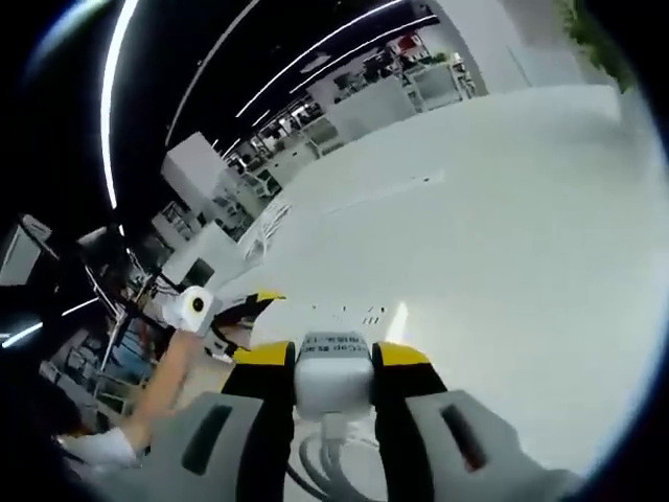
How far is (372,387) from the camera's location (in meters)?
0.080

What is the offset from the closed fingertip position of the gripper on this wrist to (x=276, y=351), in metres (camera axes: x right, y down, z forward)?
(-0.039, -0.006, -0.034)

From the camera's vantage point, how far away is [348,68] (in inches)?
132.62

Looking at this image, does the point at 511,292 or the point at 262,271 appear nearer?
the point at 511,292

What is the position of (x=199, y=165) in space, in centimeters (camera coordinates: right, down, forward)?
(-304.3, -186.2, 403.9)

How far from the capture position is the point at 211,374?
0.307 meters

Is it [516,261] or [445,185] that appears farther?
[445,185]

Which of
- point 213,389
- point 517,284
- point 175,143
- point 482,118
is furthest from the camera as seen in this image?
point 175,143

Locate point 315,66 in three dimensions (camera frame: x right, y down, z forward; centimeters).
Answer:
(-40.1, -381.7, 344.4)

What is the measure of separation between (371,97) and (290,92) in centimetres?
410.4

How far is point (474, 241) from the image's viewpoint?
0.221 meters

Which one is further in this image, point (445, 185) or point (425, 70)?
point (425, 70)

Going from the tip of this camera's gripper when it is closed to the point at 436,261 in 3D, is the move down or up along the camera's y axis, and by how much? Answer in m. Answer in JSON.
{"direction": "up", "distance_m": 0.040}

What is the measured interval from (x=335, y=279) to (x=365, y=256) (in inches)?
2.17

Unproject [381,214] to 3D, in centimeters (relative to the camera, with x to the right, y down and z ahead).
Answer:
(8.0, -5.8, 37.1)

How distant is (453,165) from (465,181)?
0.226ft

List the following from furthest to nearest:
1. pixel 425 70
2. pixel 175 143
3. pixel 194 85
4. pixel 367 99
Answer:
pixel 175 143 > pixel 194 85 > pixel 425 70 > pixel 367 99

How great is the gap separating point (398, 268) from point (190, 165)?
17.278 feet

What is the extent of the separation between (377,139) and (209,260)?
2.102 metres

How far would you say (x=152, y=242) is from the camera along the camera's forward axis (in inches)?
165.48

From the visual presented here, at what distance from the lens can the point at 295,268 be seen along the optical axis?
40.6 cm

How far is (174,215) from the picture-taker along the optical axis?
4.416 meters

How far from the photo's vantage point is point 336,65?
3366 millimetres

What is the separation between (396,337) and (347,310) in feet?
0.252

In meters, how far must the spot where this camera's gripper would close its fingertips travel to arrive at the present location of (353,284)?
0.161

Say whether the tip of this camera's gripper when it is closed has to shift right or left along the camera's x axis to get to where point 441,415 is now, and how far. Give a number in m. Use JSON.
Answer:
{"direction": "right", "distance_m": 0.022}

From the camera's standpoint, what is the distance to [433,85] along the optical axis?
1.533 m
